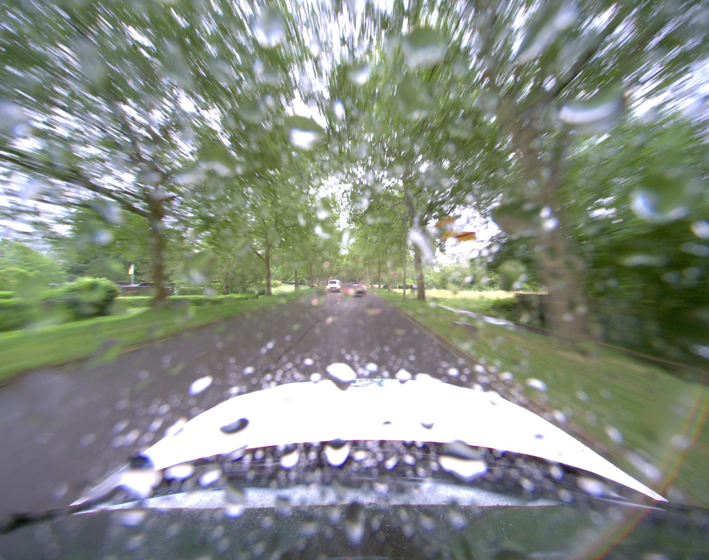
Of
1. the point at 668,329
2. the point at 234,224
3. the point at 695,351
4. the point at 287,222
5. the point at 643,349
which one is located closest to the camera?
the point at 695,351

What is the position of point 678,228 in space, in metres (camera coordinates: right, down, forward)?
(9.22, -1.44, 7.67)

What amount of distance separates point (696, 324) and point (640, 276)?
3142mm

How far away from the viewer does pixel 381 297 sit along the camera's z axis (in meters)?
25.3

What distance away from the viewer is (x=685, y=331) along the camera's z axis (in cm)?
809

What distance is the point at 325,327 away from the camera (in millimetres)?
8853

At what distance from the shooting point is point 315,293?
34521 millimetres

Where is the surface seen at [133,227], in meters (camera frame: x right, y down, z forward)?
(-15.38, -3.45, 18.08)

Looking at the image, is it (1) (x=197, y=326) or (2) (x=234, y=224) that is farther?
(2) (x=234, y=224)

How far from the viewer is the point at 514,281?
13.6m

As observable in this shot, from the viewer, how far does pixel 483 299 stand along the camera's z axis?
1127 inches

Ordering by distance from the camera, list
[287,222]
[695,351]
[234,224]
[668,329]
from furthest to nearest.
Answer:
[287,222] > [234,224] > [668,329] > [695,351]

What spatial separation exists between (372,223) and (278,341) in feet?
69.5

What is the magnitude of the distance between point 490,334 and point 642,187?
19.2 ft

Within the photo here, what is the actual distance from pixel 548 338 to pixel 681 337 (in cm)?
668

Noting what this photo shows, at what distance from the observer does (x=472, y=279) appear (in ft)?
66.5

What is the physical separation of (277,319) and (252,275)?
1180 inches

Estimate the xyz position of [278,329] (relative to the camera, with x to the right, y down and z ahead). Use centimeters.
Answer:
(-264, 165, 870)

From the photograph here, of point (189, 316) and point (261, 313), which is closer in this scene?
point (189, 316)

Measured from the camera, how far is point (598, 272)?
9203 millimetres

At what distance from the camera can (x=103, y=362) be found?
5.48m

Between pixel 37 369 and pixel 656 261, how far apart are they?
14.7m

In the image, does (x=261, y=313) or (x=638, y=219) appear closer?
(x=638, y=219)
